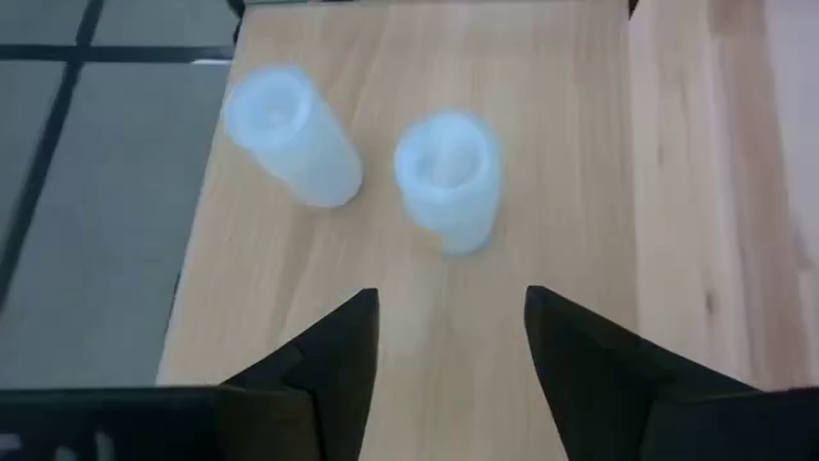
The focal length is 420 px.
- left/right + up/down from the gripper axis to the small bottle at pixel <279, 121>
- 54 millimeters to the left, 44 millimeters up.
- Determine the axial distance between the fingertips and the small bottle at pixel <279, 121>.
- About 41 millimeters.
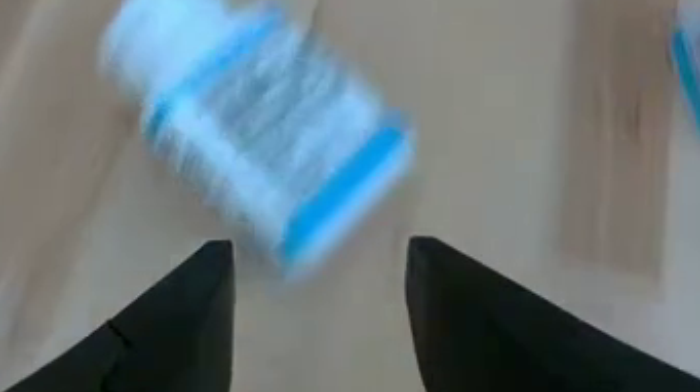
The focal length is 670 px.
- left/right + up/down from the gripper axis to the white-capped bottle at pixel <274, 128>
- 7 millimeters to the left, 3 millimeters up.
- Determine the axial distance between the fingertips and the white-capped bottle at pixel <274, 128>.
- About 67 millimeters.
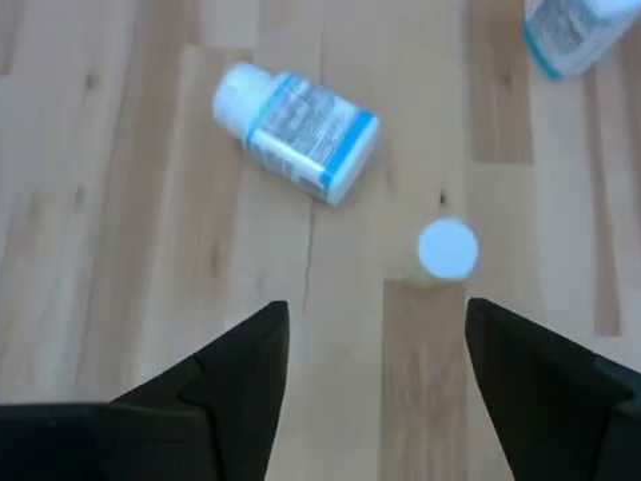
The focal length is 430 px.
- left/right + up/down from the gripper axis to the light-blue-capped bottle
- 120 millimeters to the right, 88 millimeters up.
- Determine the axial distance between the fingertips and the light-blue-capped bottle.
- About 171 millimeters.
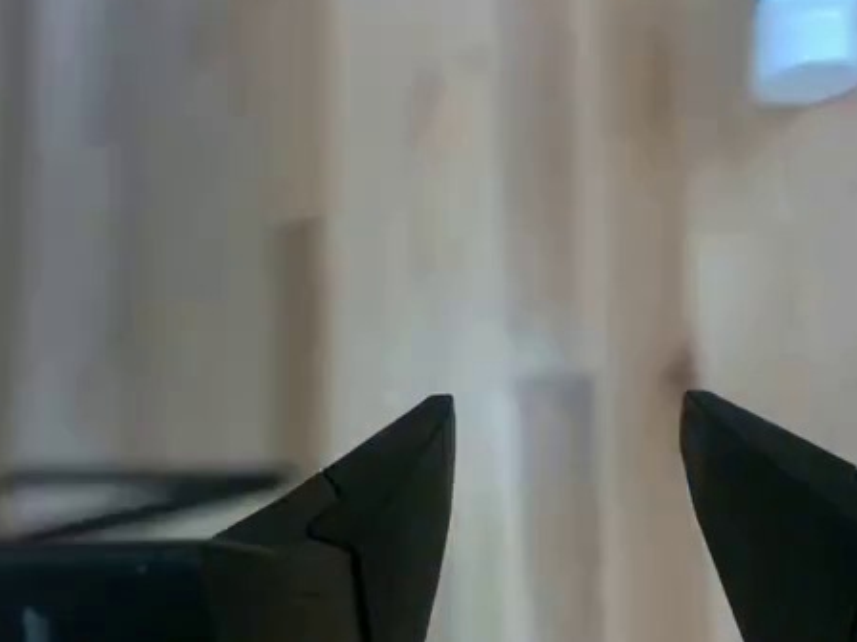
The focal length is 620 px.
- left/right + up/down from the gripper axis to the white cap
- 100 millimeters to the right, 79 millimeters up.
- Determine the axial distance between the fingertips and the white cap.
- About 151 millimeters.
